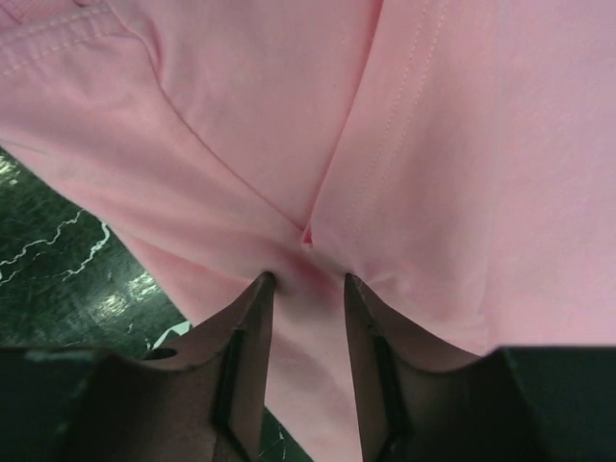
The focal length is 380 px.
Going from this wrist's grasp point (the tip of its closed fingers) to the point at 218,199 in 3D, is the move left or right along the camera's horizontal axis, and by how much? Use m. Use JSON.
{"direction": "left", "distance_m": 0.032}

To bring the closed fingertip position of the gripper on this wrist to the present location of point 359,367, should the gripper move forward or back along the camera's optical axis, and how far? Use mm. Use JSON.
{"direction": "back", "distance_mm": 42}

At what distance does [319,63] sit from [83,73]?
0.257ft

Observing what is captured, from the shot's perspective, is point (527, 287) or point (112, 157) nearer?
point (112, 157)

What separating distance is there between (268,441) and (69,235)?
0.411ft

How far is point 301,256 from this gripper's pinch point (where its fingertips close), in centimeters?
1.2

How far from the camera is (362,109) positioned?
5.59 inches

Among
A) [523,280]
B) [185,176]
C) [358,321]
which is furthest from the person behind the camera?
[523,280]

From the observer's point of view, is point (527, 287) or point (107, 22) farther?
point (527, 287)

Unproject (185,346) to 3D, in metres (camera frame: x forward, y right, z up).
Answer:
(0.081, -0.027, -0.024)

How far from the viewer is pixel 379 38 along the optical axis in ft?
0.45

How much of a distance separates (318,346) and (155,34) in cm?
13.4

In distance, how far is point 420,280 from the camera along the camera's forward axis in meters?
0.16

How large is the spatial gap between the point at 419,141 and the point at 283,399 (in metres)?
0.12

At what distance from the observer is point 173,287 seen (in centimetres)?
14.8

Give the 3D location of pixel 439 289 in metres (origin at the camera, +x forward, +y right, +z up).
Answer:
(0.163, 0.055, -0.023)

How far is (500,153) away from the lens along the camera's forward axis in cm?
15.9

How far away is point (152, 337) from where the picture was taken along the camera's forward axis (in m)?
0.16

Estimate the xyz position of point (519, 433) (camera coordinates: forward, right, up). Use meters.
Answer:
(0.032, 0.018, -0.017)

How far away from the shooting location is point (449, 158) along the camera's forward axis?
0.15 meters

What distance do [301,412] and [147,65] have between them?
0.15 meters

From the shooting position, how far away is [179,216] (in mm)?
136

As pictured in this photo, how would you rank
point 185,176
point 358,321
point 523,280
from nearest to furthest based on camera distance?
1. point 358,321
2. point 185,176
3. point 523,280

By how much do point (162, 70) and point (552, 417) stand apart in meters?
0.14

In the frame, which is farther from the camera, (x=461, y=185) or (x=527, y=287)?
(x=527, y=287)

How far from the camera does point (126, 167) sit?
0.412 ft

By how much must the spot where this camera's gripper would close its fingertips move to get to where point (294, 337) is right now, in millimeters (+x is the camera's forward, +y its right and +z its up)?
(13, -6, -25)
